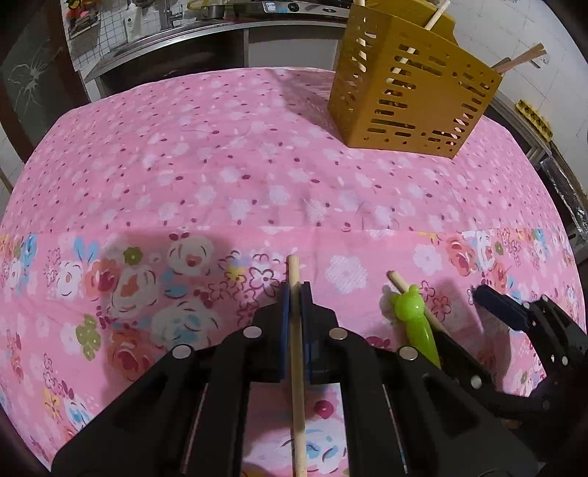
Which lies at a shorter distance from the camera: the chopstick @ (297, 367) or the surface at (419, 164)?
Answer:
The chopstick @ (297, 367)
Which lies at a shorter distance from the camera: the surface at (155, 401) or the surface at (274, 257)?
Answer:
The surface at (155, 401)
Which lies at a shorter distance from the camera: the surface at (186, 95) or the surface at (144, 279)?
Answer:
The surface at (144, 279)
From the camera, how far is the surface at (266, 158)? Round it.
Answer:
17 cm
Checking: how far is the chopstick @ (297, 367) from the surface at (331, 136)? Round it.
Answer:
19 cm
